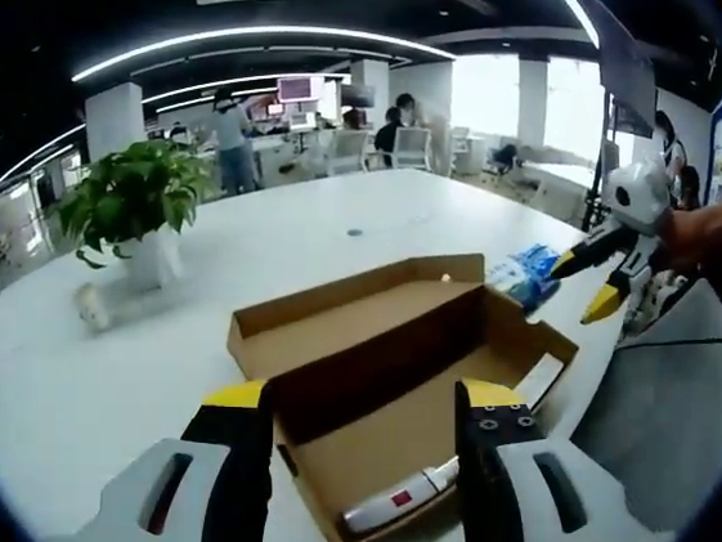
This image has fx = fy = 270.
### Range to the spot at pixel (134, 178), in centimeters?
around 32.1 cm

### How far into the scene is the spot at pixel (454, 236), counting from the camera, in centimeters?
around 65.1 cm

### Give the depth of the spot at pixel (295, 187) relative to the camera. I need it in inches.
around 41.8 in

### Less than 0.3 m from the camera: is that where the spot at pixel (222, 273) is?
nope

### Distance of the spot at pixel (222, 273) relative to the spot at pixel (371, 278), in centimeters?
around 31.8 cm

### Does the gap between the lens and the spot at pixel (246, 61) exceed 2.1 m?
yep

